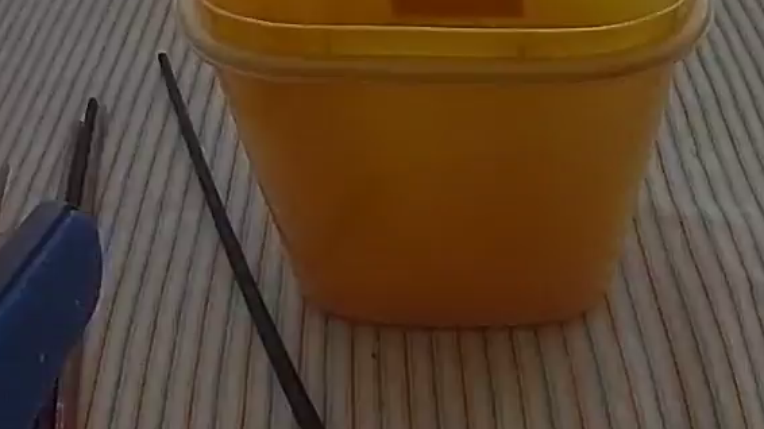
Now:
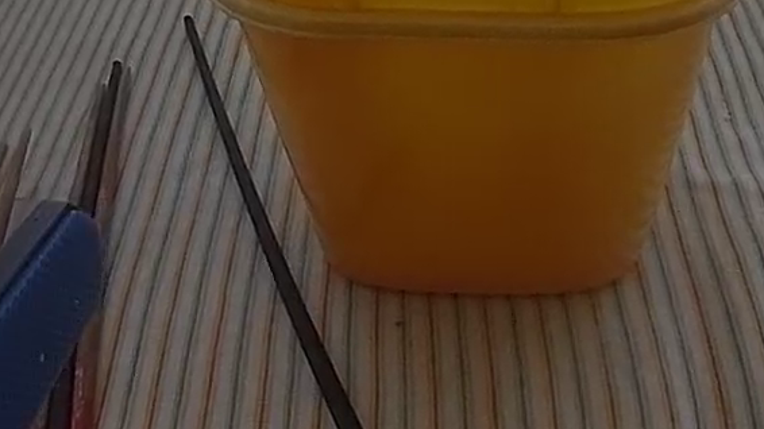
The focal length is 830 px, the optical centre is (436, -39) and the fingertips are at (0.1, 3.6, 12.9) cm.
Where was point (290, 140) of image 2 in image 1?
[265, 179]
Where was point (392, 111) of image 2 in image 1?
[363, 151]
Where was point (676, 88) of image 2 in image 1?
[642, 125]
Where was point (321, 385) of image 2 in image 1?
[298, 416]
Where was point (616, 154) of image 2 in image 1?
[582, 190]
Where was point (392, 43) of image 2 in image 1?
[362, 86]
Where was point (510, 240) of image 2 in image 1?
[481, 274]
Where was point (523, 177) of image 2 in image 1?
[492, 213]
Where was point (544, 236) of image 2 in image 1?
[514, 269]
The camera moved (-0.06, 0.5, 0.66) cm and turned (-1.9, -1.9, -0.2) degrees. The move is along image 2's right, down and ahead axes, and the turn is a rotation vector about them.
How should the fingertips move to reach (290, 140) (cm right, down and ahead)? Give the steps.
Same point in image 1: (265, 179)
Lens distortion: small
With the camera's turn undone = (265, 179) rotated by (1.9, 1.9, 0.2) degrees = (294, 148)
Parallax in y = 148 − 140 = 8 px, too small to triangulate
Estimated depth ≈ 23.7 cm
Right of the camera ≈ -4.3 cm
Down from the camera ≈ 5.3 cm
From the fingertips = (right, down, depth) − fingertips = (-4.3, 5.3, 23.7) − (0.1, 3.6, 12.9) = (-4.4, 1.7, 10.8) cm
If I closed now, would that point be between the fingertips? no
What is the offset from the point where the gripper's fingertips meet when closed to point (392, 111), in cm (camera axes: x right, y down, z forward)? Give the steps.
Same point in image 1: (363, 151)
Lens distortion: too large to triangulate
Estimated depth ≈ 21.0 cm
Right of the camera = (x − centre x) × depth / focal length = (392 − 436) × 21.0 / 830 = -1.1 cm
Down from the camera = (y − centre y) × depth / focal length = (111 − (-39)) × 21.0 / 830 = 3.8 cm
From the fingertips = (right, down, depth) − fingertips = (-1.1, 3.8, 21.0) − (0.1, 3.6, 12.9) = (-1.2, 0.2, 8.1) cm
If I closed now, would that point be between the fingertips? no
